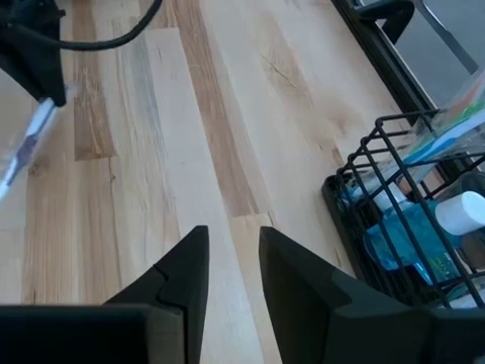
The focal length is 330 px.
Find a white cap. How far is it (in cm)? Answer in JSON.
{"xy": [464, 213], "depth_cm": 19.7}
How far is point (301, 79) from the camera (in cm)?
38.6
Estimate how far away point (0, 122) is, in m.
0.334
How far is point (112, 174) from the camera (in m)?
0.312
